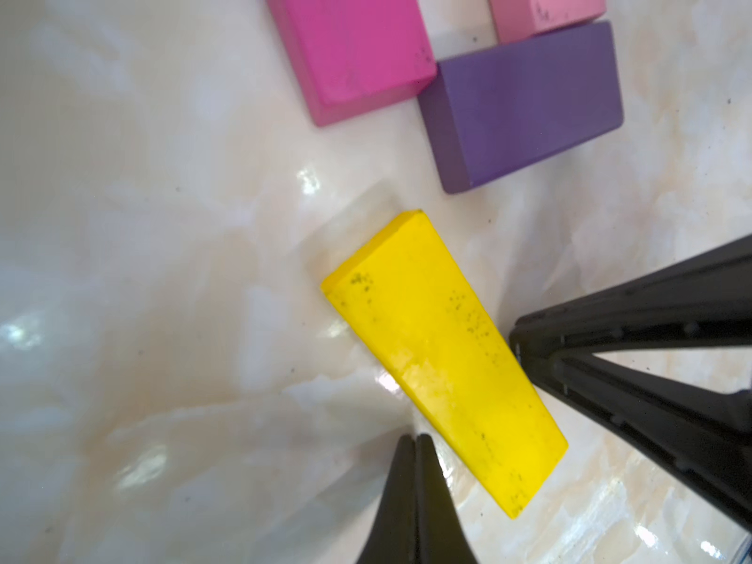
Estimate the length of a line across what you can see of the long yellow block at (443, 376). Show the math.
True size ≈ 2.8 cm
Edges: (413, 402), (497, 332)
Size in pixels = √((497 - 413)² + (402 - 332)²) = 109 px
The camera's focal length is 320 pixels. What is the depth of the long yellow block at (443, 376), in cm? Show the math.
Distance = focal length × true size / size in pixels = 320 × 2.8 / 109 = 8.2 cm
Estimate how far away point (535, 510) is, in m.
0.123
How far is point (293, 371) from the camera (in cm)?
8.2
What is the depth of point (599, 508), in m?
0.140
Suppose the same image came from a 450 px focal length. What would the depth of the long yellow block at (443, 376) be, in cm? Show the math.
Distance = focal length × true size / size in pixels = 450 × 2.8 / 109 = 11.6 cm
